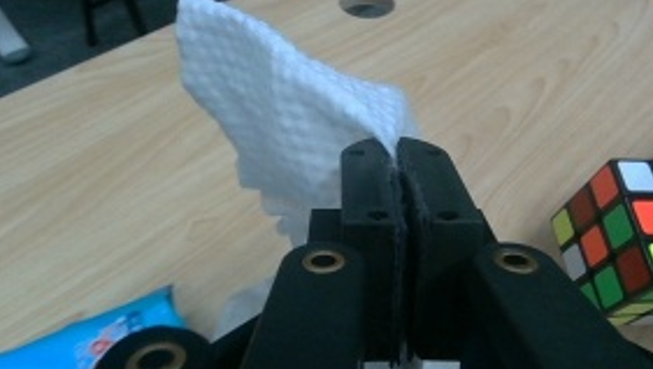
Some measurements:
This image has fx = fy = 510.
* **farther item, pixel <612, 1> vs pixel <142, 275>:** Pixel <612, 1>
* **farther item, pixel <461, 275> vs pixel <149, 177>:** Pixel <149, 177>
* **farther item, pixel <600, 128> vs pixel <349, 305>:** Pixel <600, 128>
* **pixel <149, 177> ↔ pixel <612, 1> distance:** 0.430 m
